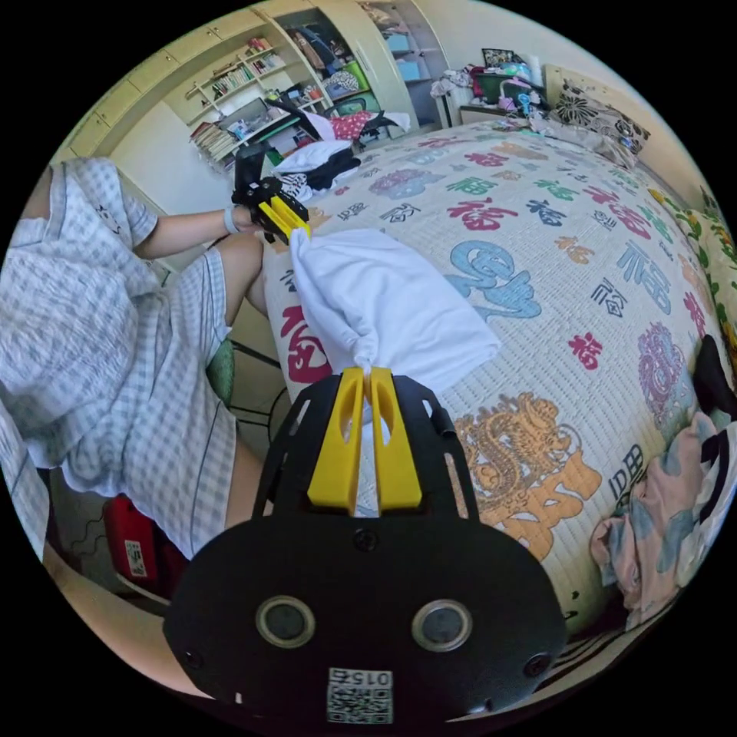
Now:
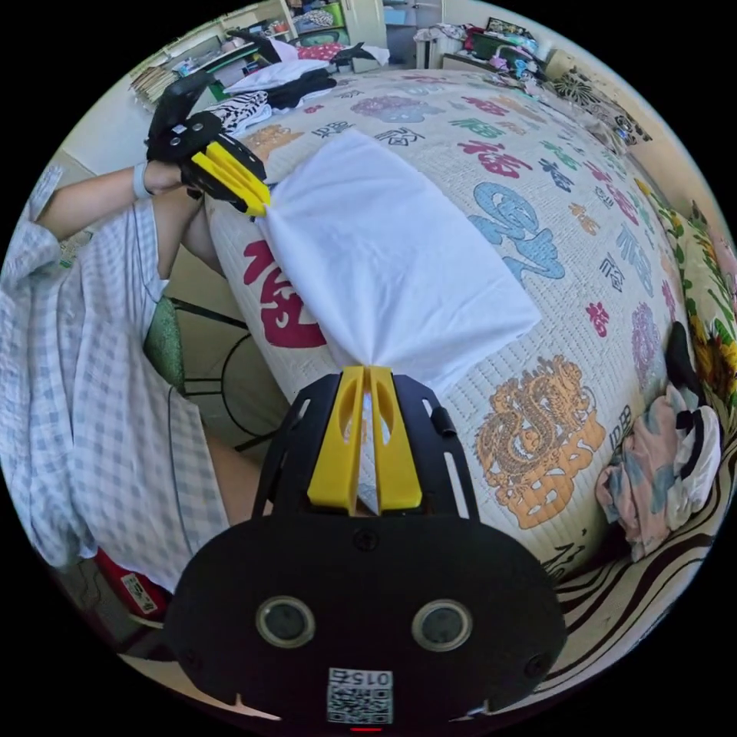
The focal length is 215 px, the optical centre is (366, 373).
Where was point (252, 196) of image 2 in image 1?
moved
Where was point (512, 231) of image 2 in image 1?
[483, 282]
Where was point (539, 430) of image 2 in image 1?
[498, 467]
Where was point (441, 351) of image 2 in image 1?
hidden
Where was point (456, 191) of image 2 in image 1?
[436, 256]
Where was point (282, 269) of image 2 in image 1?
[303, 328]
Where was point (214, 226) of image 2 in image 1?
[266, 290]
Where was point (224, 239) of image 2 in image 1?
[272, 301]
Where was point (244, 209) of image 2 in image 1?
moved
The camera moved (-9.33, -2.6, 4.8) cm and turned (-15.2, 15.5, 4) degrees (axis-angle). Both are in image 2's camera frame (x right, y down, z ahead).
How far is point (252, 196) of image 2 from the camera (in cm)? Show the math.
Same point in image 1: it moved, so can't triangulate
Depth by eye ≈ 18.6 cm
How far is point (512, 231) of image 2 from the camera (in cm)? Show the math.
Same point in image 1: (483, 282)
Lens distortion: too large to triangulate
Depth by eye ≈ 18.4 cm
